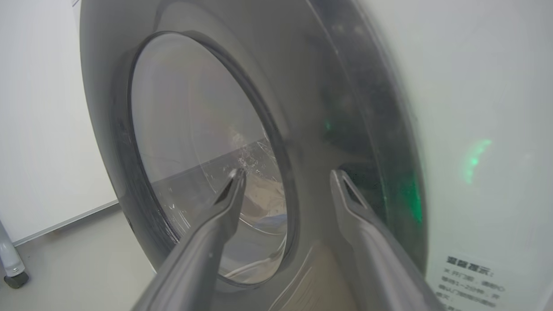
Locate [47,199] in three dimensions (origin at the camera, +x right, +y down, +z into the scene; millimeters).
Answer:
(-836, 161, 778)

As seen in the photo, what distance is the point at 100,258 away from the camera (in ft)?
2.312

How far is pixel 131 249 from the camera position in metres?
0.738

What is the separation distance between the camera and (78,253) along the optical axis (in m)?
0.728

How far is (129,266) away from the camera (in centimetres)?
67.1

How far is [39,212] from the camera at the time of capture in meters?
0.767

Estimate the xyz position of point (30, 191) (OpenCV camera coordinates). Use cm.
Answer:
(-86.8, 12.7, 74.6)

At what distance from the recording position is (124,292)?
583mm

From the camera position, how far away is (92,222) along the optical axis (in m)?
0.899

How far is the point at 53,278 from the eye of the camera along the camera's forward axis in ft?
2.067

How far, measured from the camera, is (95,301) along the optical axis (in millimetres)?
559

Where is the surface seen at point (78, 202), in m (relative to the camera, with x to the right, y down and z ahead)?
(-0.751, 0.179, 0.823)
